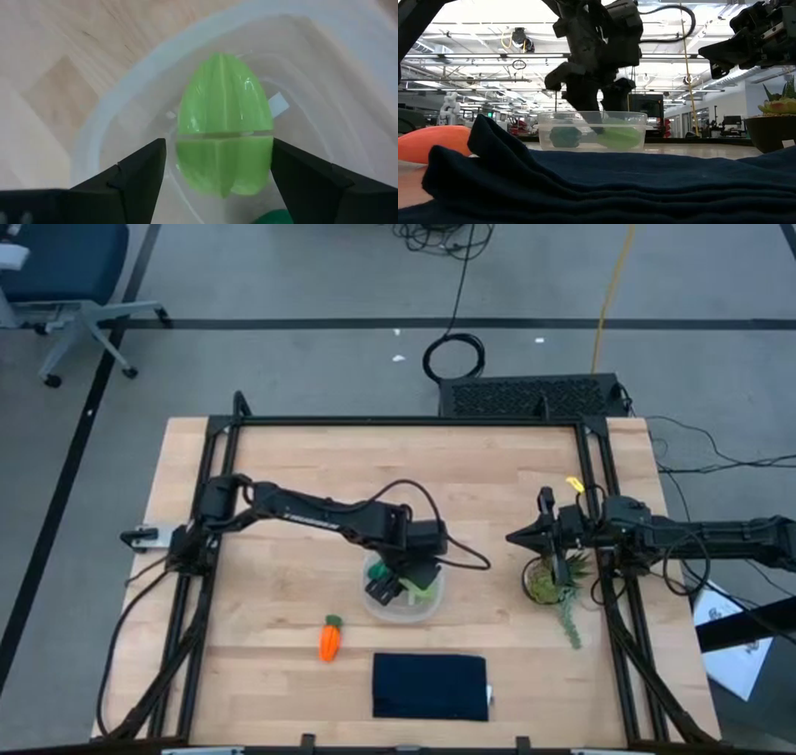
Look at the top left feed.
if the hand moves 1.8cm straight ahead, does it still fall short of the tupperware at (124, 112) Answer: Yep.
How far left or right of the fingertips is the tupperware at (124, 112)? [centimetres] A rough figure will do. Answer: 7cm to the left.
